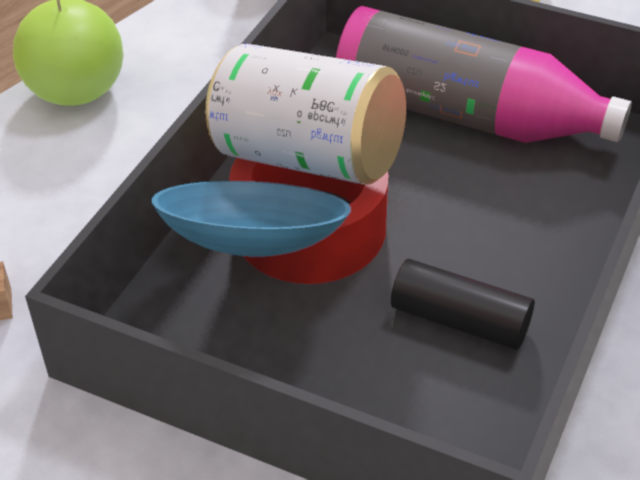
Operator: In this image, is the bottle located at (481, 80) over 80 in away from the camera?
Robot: no
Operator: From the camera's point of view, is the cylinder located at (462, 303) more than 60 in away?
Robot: no
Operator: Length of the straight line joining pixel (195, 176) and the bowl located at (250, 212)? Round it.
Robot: roughly 3 in
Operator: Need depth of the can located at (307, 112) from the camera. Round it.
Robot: roughly 28 in
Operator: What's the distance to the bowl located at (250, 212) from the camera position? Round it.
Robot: roughly 29 in
